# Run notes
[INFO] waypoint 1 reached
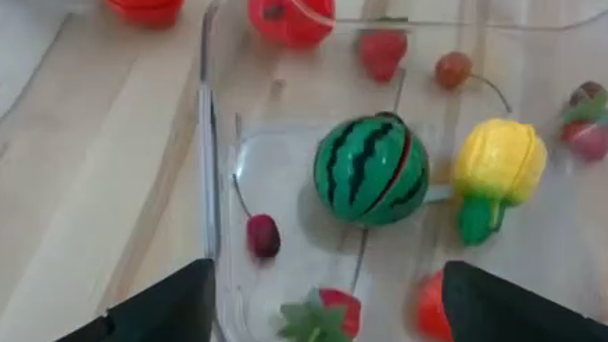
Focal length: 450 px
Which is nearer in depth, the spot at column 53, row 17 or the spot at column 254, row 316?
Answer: spot at column 254, row 316
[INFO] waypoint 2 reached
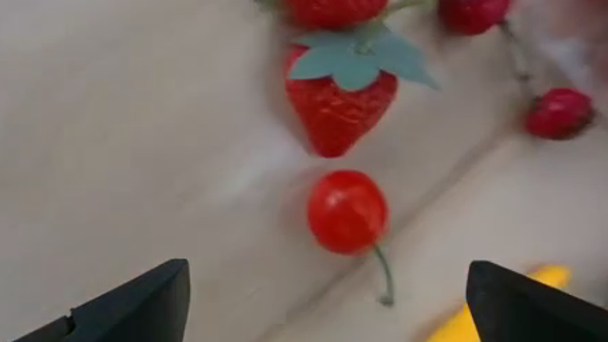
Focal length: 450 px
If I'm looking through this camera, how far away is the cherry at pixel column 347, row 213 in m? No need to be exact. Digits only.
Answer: 0.13
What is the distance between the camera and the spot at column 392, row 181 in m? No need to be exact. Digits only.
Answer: 0.16
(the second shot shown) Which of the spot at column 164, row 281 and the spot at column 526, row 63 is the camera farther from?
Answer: spot at column 526, row 63
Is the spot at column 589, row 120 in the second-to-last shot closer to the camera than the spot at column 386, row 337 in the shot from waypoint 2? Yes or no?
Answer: No
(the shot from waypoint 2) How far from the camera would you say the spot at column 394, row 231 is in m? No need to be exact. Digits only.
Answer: 0.16
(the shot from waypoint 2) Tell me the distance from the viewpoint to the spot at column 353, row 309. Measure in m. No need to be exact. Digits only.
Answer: 0.16
